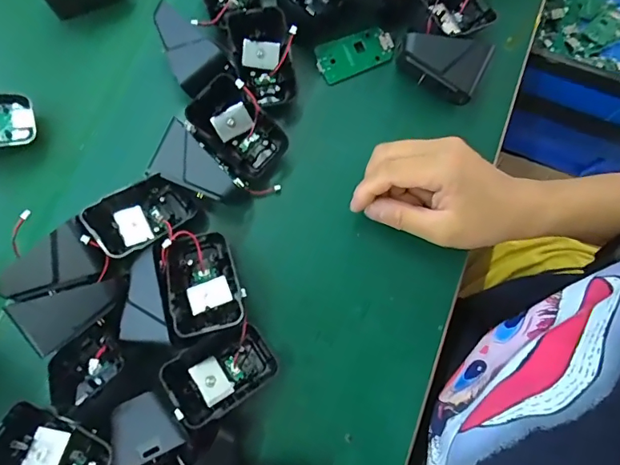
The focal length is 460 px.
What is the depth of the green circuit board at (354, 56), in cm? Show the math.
Edges: (316, 67), (394, 42)
Actual size ≈ 6.6 cm
Size in pixels = √((394 − 316)² + (67 − 42)²) = 82 px
Distance from the camera = focal length × actual size ÷ size in pixels = 460 × 6.6 ÷ 82 = 37.0 cm
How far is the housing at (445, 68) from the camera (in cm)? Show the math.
Edges: (403, 41), (481, 78)
Actual size ≈ 6.6 cm
Size in pixels = √((481 − 403)² + (78 − 41)²) = 86 px
Distance from the camera = focal length × actual size ÷ size in pixels = 460 × 6.6 ÷ 86 = 35.3 cm
